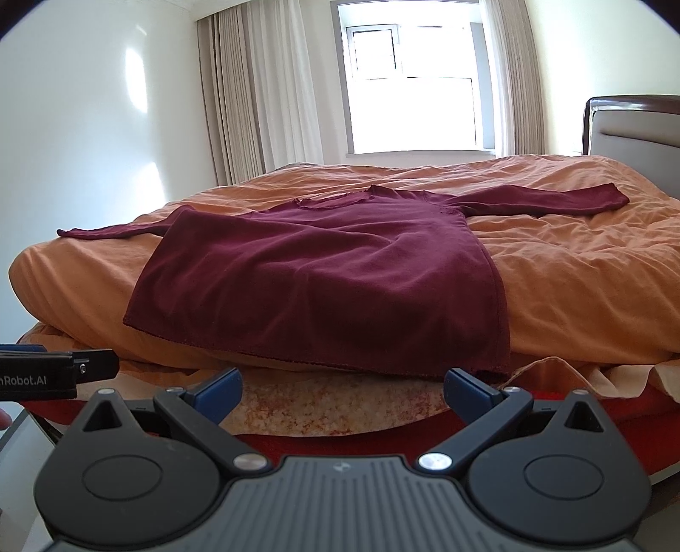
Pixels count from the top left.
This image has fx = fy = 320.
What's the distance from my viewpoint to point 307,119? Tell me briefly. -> Along the camera's viewing axis, point 307,119 is 2.59 m out.
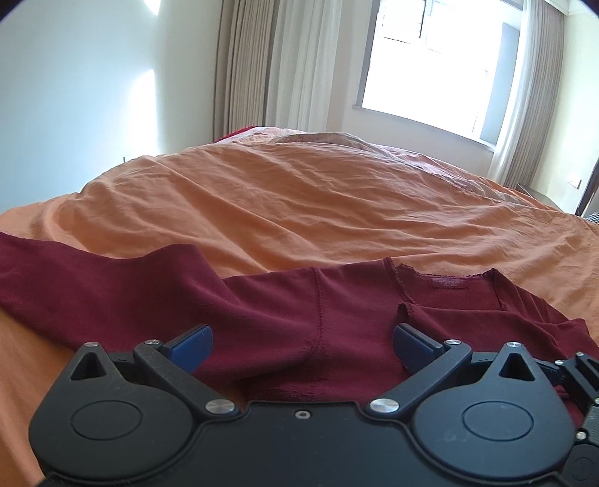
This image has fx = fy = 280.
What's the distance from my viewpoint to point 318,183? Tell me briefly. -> Along the camera's viewing axis, point 318,183 is 0.48 m out.
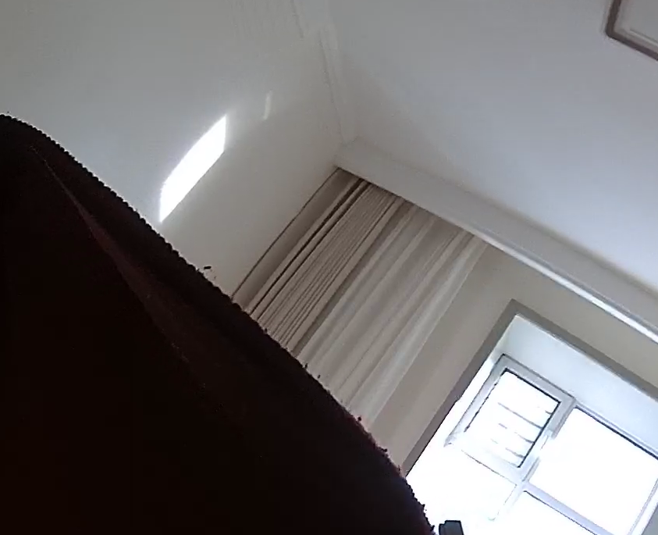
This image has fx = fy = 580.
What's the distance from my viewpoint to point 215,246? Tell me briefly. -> Along the camera's viewing axis, point 215,246 is 3.11 m out.
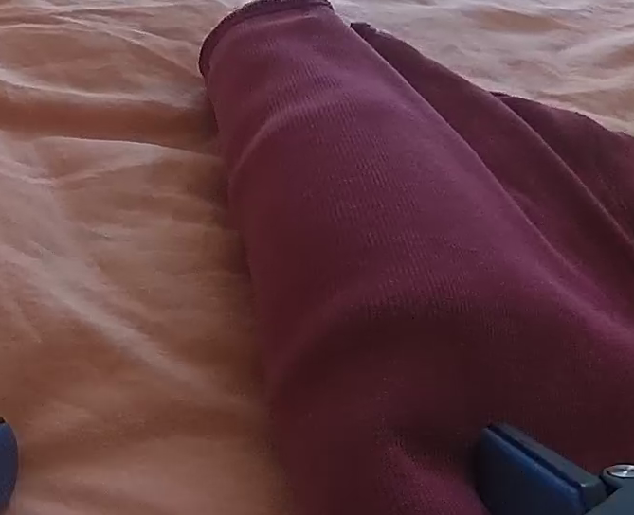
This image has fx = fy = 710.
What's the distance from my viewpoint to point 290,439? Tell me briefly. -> Along the camera's viewing axis, point 290,439 is 0.15 m out.
